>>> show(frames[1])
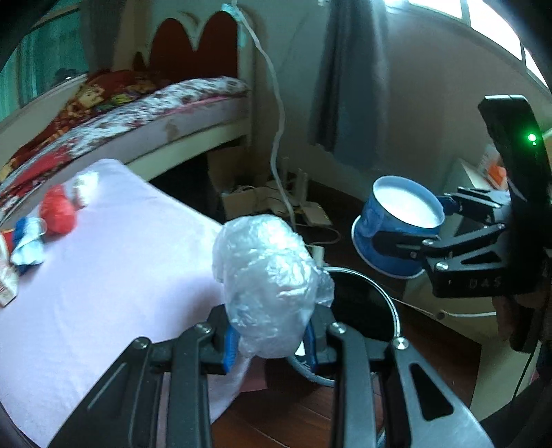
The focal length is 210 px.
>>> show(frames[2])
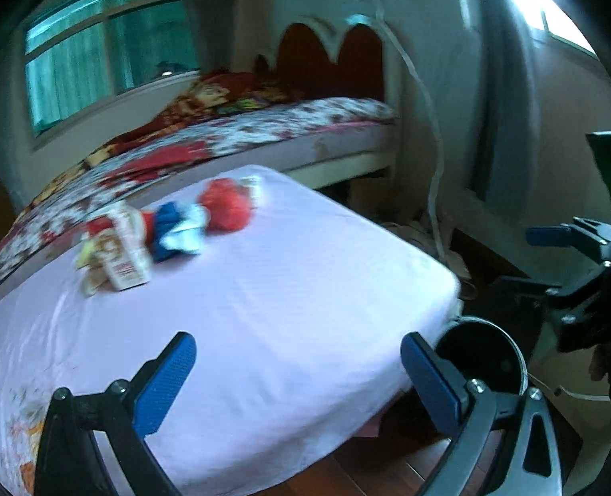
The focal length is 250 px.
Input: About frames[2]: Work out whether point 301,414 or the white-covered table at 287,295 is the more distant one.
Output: white-covered table at 287,295
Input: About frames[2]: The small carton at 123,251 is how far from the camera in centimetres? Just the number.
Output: 23.8
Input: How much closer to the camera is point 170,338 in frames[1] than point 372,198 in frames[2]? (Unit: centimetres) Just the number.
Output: 94.6
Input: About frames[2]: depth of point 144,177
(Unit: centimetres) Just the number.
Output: 50.1
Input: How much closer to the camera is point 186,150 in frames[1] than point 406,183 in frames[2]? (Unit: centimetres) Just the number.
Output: 34.3
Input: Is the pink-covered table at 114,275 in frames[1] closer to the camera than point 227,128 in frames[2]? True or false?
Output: true
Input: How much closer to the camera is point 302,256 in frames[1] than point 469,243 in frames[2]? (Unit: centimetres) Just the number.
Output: 78.6
